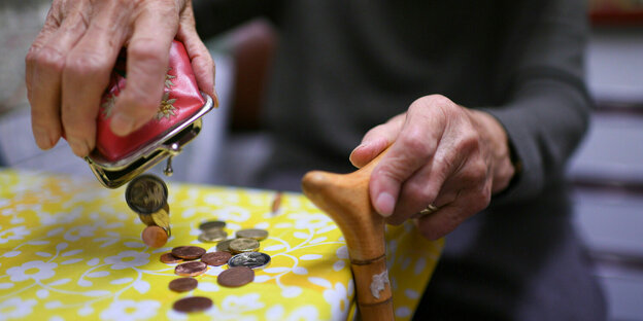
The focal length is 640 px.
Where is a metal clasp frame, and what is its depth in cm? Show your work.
Location: (148, 152)
Edges: (98, 180), (211, 108)
Apparent span = sqrt((211 - 98)^2 + (180 - 108)^2) = 134 px
Real span: about 7.5 cm
Depth = focal length * real span / apparent span = 640 * 7.5 / 134 = 35.8 cm
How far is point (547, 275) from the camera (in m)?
0.498
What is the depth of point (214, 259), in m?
0.352
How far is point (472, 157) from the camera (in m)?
0.386
